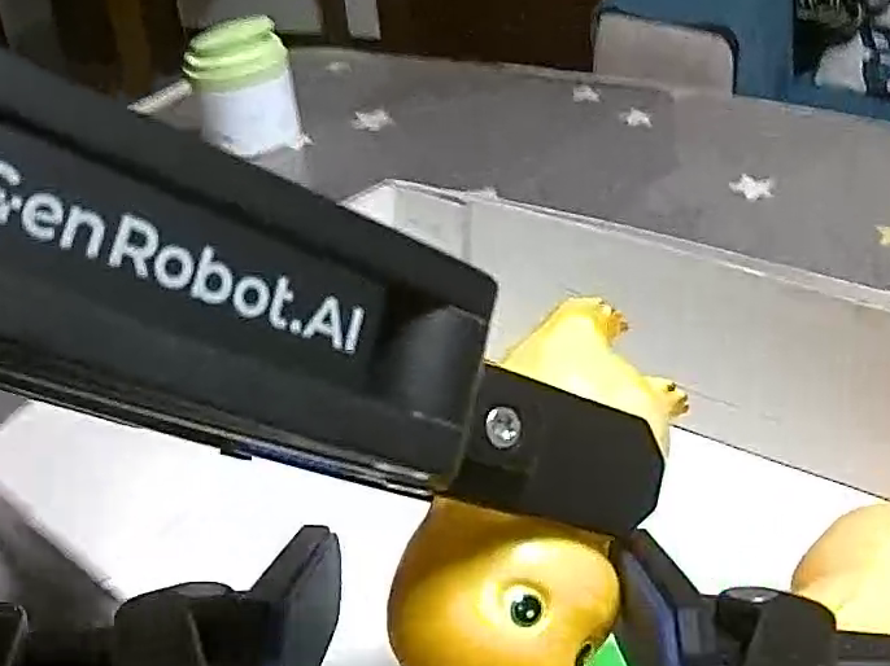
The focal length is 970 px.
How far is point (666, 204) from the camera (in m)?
0.47
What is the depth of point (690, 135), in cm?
54.1
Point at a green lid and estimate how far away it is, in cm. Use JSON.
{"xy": [235, 52], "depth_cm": 55.1}
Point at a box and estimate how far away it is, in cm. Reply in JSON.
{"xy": [833, 398], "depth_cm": 27.2}
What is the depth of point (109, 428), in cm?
27.4
